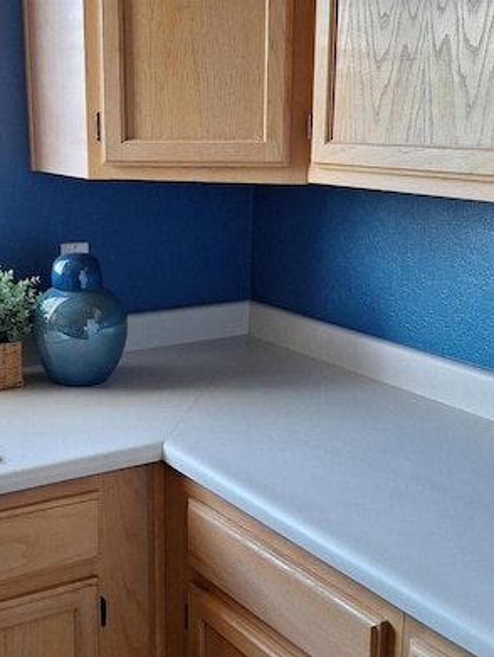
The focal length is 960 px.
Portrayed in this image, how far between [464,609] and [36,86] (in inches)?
56.6

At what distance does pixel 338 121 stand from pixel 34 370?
2.96ft

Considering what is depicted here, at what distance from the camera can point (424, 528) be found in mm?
1390

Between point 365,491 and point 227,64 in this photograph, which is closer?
point 365,491

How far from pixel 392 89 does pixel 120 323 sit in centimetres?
76

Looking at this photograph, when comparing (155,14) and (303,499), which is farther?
(155,14)

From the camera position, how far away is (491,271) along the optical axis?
186 centimetres

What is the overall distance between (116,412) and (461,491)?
0.68m

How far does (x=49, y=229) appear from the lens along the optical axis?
7.23ft

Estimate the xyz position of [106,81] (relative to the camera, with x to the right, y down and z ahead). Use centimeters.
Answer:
(-27, -48, 184)

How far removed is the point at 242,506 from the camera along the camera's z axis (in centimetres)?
152

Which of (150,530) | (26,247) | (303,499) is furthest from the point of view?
(26,247)

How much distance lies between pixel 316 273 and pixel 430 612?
46.4 inches

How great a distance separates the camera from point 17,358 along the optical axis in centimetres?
202

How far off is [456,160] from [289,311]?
91 cm

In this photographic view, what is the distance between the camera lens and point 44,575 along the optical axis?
166 centimetres

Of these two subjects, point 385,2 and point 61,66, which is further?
point 61,66

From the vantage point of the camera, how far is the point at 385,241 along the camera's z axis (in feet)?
6.83

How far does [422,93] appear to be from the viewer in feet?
5.10

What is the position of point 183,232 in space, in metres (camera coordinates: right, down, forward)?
(-0.16, -0.24, 2.37)

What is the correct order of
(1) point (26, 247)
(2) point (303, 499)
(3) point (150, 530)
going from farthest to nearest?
(1) point (26, 247)
(3) point (150, 530)
(2) point (303, 499)

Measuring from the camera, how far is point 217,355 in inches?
90.5

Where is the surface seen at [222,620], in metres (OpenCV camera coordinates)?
(-0.04, 0.50, 1.65)
